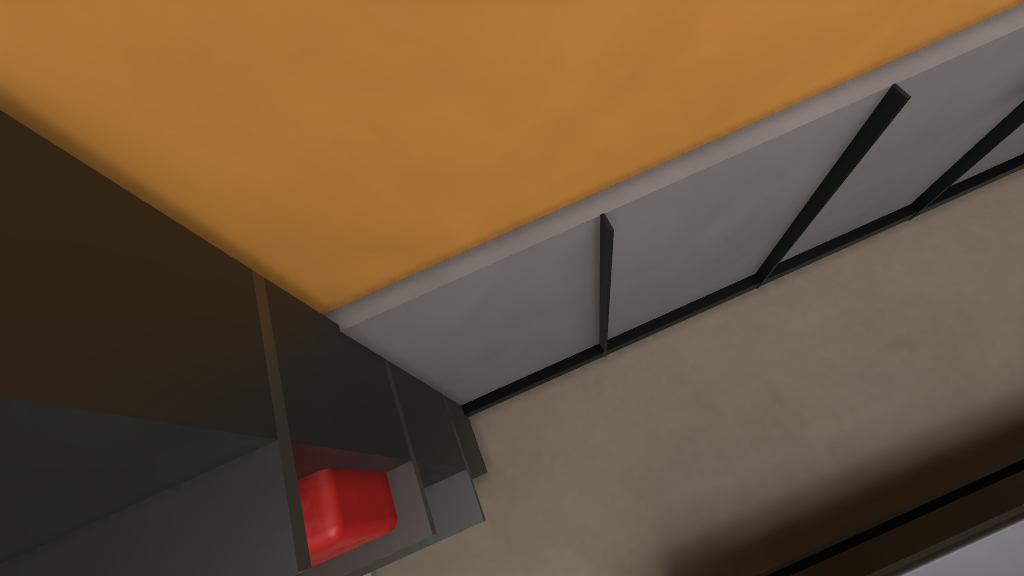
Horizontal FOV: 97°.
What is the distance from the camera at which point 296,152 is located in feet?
2.551

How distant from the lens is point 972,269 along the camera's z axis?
85.56 inches

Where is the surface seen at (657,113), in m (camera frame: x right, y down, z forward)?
(0.336, -0.403, 1.053)

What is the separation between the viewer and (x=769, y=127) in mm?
1223

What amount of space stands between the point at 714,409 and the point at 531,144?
1.697 m

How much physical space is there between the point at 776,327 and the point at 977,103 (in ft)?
3.613

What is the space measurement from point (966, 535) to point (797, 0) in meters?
1.346

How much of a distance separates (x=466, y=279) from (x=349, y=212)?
375 millimetres

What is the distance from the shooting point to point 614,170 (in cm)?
118.0

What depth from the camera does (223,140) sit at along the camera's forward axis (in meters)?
0.710

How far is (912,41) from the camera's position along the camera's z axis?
3.937 feet

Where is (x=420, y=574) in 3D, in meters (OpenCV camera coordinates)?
(-0.413, 1.293, 2.057)

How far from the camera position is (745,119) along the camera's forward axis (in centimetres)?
121.1

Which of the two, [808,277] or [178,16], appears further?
[808,277]

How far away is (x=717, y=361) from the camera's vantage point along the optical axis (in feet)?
7.233

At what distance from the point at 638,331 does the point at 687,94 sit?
4.580ft

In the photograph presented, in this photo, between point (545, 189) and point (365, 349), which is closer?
point (545, 189)

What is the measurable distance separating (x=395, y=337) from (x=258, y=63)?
2.793 ft

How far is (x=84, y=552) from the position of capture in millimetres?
734

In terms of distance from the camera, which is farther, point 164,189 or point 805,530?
point 805,530

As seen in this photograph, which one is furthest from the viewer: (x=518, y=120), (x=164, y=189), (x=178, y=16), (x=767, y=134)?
(x=767, y=134)

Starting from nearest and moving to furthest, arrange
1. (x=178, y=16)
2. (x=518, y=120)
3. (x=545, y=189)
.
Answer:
(x=178, y=16) < (x=518, y=120) < (x=545, y=189)

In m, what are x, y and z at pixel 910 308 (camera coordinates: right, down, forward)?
(1.882, 0.097, 2.151)
